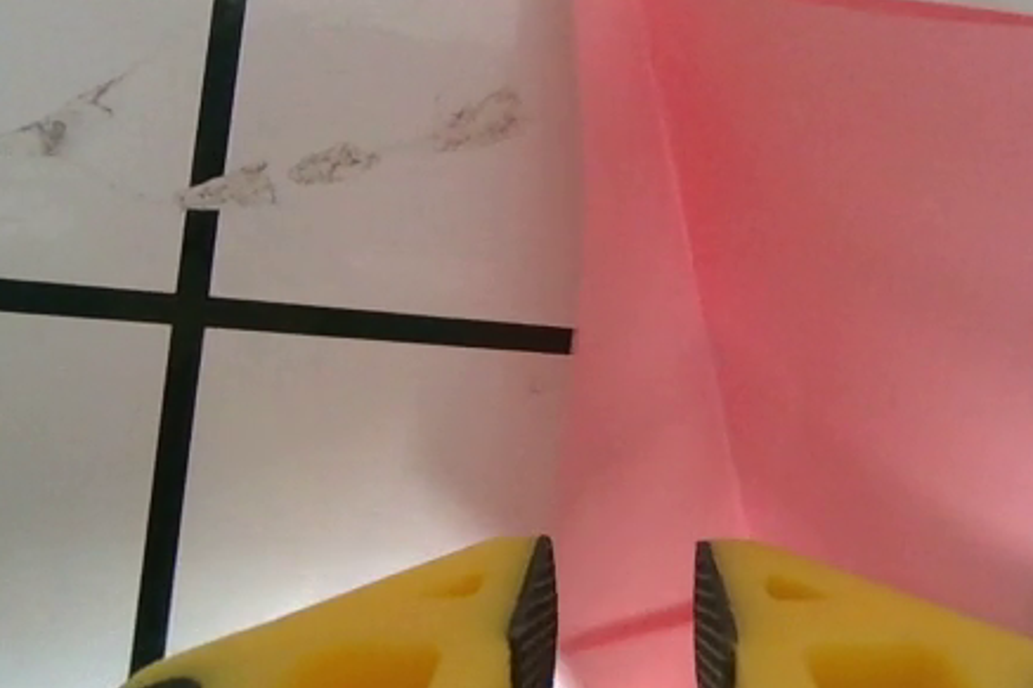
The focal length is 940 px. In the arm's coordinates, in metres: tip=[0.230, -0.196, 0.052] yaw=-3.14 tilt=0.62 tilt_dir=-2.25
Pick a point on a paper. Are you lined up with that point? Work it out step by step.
Paper: pixel (866, 204)
Where the gripper would land if it went straight down: (497, 479)
Gap right in the picture ≈ 0.061 m
Gap up in the picture ≈ 0.040 m
Picture right, in the arm's axes = (cos(yaw), sin(yaw)) = (cos(-3.14), sin(-3.14)) = (-1.000, -0.002)
Picture up, in the arm's axes = (-sin(yaw), cos(yaw)) = (0.002, -1.000)
Move = gap right × picture right + gap up × picture up = 0.061 × (-1.000, -0.002) + 0.040 × (0.002, -1.000) = (-0.061, -0.040) m
New position = tip + move = (0.230, -0.196) + (-0.061, -0.040) = (0.169, -0.236) m
Distance to move = √((-0.061)² + (-0.040)²) = 0.073 m
Lined up (within 0.02 m)? 0.073 ≥ 0.02, so no
